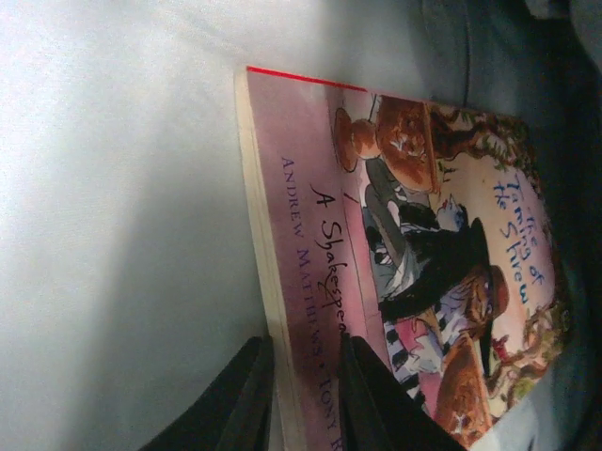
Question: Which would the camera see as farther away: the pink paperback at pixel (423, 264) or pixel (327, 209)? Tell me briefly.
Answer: It's the pink paperback at pixel (423, 264).

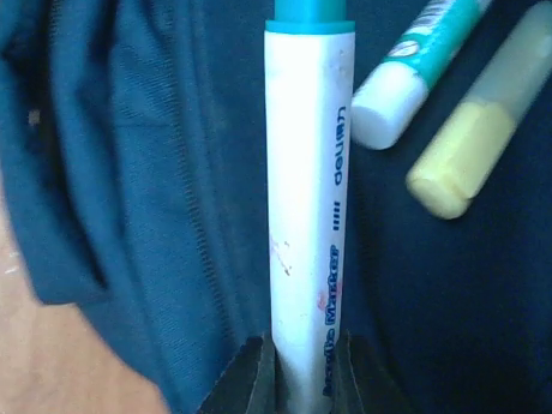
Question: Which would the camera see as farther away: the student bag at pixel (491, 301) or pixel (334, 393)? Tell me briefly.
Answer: It's the student bag at pixel (491, 301).

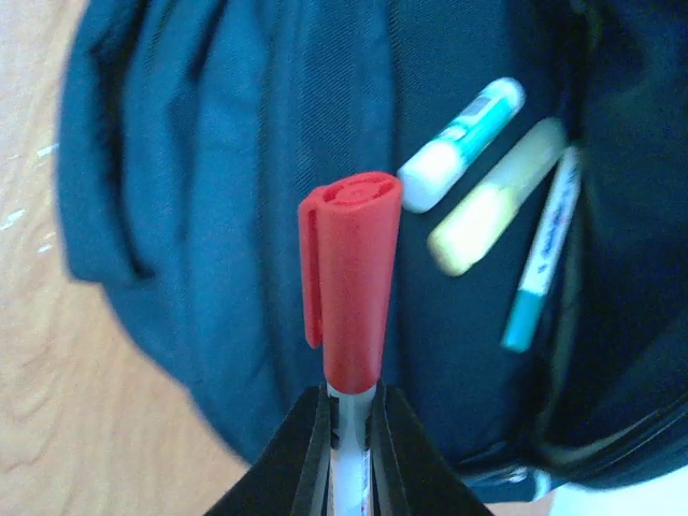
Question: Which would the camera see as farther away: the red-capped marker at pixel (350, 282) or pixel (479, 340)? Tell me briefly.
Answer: It's pixel (479, 340).

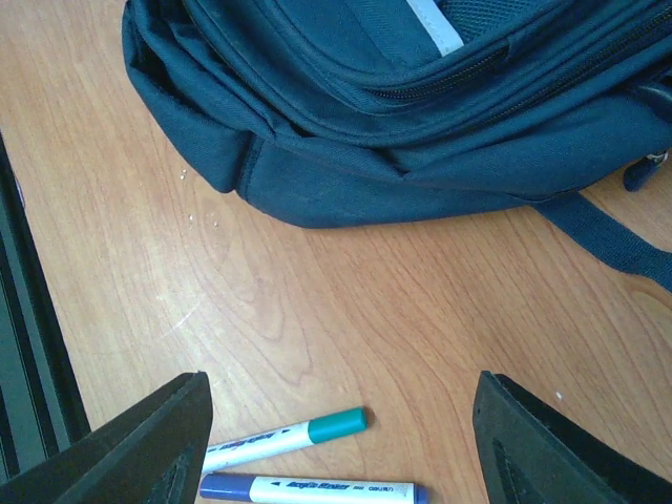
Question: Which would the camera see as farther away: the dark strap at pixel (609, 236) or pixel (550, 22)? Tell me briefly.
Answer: It's the dark strap at pixel (609, 236).

